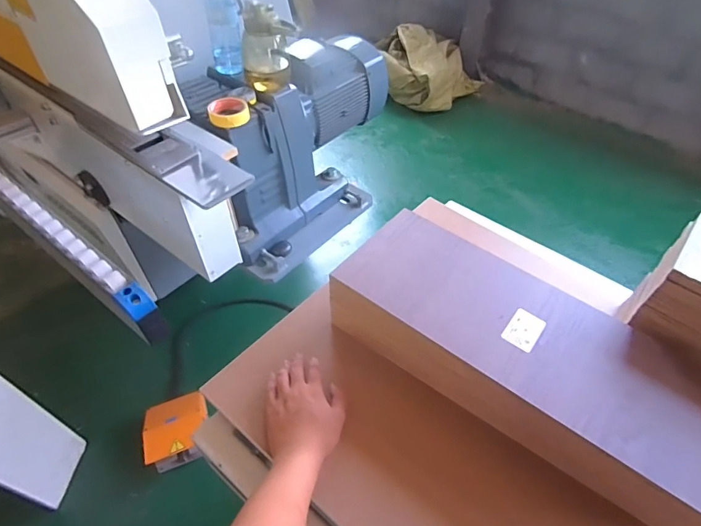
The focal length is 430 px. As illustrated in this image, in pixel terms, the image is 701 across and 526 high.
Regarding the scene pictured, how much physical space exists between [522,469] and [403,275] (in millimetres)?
308

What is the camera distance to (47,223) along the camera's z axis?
81.9 centimetres

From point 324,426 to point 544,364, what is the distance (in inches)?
11.59

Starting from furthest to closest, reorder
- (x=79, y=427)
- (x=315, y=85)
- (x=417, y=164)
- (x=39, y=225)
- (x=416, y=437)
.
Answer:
1. (x=417, y=164)
2. (x=79, y=427)
3. (x=315, y=85)
4. (x=39, y=225)
5. (x=416, y=437)

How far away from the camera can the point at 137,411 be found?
4.994ft

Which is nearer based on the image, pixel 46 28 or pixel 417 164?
pixel 46 28

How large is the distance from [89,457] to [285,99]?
1.276 meters

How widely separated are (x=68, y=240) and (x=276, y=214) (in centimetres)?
54.9

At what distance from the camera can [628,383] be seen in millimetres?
511

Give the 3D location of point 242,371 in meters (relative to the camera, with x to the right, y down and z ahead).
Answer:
(-0.165, 0.168, 0.676)

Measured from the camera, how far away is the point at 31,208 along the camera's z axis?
84.4 cm

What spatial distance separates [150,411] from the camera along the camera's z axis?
4.742 feet

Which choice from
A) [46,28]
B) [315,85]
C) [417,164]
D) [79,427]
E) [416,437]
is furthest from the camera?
[417,164]

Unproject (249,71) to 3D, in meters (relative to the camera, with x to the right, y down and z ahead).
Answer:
(-0.247, -0.477, 1.106)

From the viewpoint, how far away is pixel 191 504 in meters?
1.404

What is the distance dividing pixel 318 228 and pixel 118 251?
643 mm

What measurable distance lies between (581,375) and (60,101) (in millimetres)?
1282

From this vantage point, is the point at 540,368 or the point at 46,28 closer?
the point at 540,368

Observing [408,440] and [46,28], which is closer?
[408,440]

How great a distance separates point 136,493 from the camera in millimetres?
1379

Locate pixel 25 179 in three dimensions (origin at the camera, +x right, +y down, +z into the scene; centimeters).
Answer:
(-116.9, -30.1, 165.3)

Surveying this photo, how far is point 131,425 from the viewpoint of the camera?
1491mm

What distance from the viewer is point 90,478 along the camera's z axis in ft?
4.539
